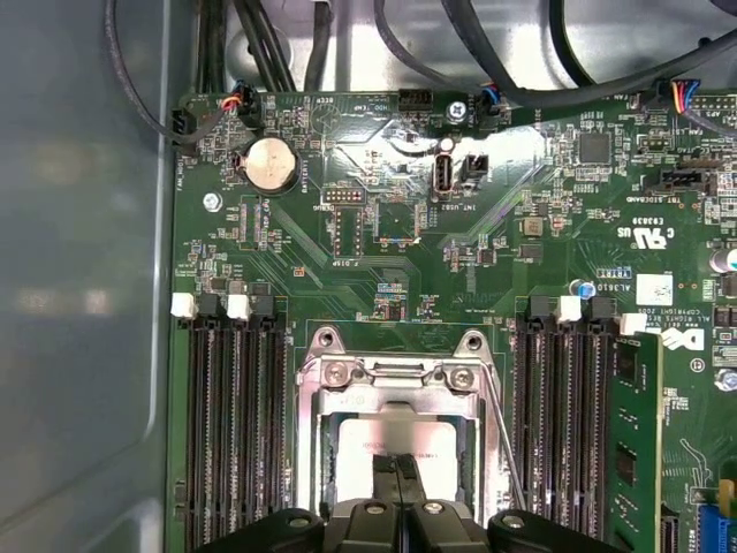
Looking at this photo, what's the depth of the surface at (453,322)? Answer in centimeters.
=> 17.2 cm
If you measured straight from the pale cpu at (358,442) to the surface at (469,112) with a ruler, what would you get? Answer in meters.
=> 0.130 m
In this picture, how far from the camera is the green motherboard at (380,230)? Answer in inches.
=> 6.9 in
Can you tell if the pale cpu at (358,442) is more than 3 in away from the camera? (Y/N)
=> Y
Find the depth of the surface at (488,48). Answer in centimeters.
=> 13.4 cm
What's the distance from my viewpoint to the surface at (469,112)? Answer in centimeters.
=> 17.3 cm
